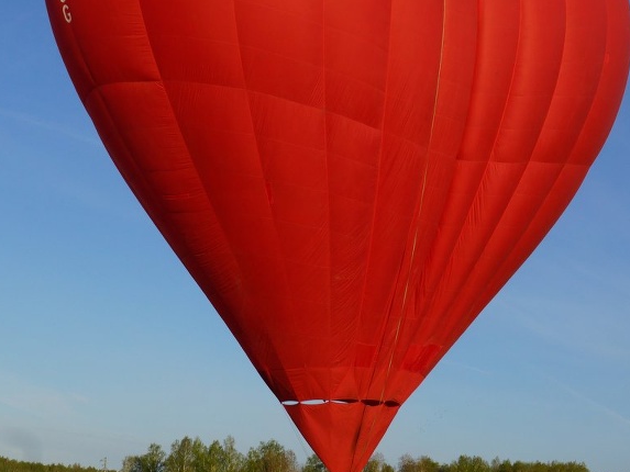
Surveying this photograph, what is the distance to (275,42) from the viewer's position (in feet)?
58.3

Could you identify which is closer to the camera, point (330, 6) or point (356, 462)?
point (330, 6)

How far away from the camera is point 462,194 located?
66.9 ft

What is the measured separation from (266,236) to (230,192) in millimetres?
1003

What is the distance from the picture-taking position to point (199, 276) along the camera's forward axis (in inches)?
811

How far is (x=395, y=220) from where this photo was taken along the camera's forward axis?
19590 mm

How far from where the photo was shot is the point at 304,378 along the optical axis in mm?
20672

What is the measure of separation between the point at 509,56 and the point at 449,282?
422cm

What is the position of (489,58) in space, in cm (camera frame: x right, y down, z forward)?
(301, -311, 1988)

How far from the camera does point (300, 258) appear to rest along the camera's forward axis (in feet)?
63.4

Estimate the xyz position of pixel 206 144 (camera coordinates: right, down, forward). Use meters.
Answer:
(-1.81, -1.53, 18.47)

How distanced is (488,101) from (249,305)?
219 inches

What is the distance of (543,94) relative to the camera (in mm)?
20725

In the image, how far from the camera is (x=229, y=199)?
62.4 ft

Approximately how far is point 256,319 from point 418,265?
305cm

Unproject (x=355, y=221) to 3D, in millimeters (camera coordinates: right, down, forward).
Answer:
(676, -262, 19260)

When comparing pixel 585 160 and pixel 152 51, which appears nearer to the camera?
pixel 152 51

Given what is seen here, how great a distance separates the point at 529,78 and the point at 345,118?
13.1 feet

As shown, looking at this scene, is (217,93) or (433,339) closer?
(217,93)

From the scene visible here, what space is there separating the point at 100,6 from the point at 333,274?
6.12m

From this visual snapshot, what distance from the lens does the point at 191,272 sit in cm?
2080
